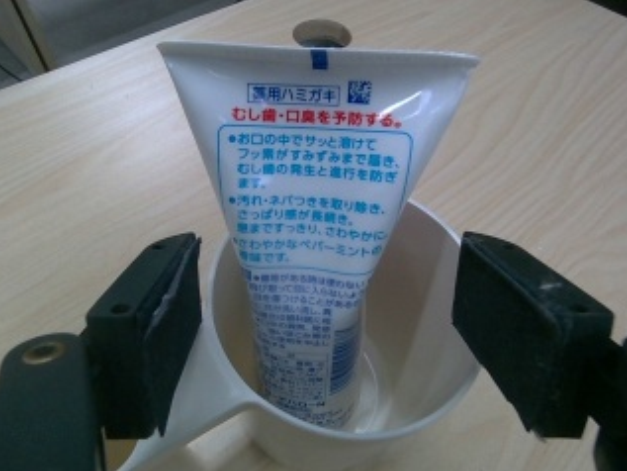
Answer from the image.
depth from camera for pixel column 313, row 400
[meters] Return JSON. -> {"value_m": 0.118}
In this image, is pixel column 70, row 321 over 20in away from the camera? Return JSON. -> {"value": false}
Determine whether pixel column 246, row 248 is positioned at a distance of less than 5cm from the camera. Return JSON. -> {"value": false}
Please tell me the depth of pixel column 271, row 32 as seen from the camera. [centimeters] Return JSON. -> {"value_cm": 35.3}
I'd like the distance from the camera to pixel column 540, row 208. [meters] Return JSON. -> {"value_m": 0.271}
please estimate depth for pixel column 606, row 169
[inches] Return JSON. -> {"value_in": 11.6}
